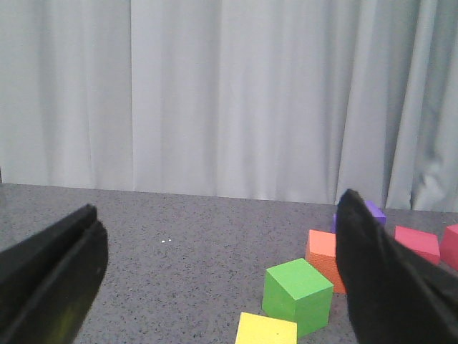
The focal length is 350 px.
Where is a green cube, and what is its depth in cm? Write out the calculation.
Location: (298, 293)
Edges: (266, 271), (327, 321)
Apparent span = sqrt((327 - 266)**2 + (321 - 271)**2) = 79 px
True span ~ 9.7 cm
Distance from the camera = focal length * true span / apparent span = 350 * 9.7 / 79 = 43.0 cm
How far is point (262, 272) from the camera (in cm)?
54.1
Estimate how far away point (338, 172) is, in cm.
74.3
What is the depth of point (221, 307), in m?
0.469
